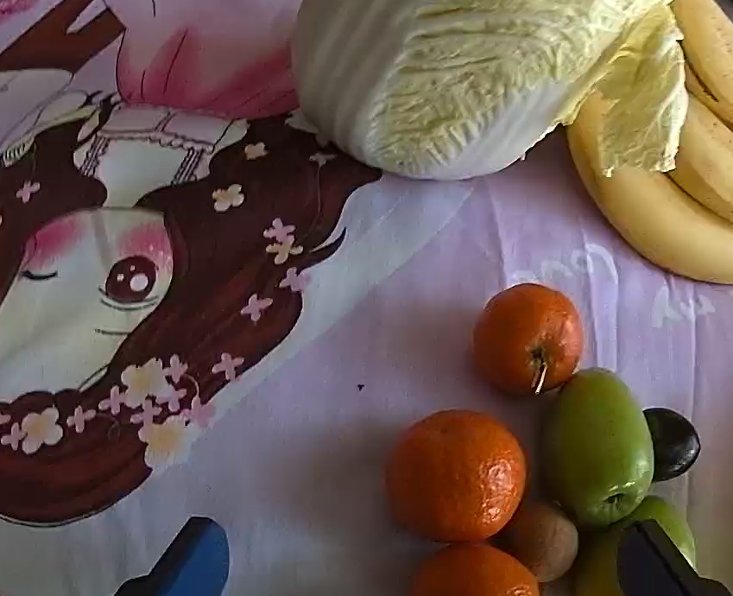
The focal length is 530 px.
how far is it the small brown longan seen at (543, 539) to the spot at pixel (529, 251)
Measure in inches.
Approximately 4.5in.
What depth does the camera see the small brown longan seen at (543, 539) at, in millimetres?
Approximately 137mm.
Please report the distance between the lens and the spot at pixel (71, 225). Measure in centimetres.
Approximately 19.3cm.
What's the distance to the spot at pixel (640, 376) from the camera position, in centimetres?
Approximately 18.9cm.
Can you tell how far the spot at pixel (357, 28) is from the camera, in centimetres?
Approximately 15.5cm.
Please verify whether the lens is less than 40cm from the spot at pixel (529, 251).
Yep.
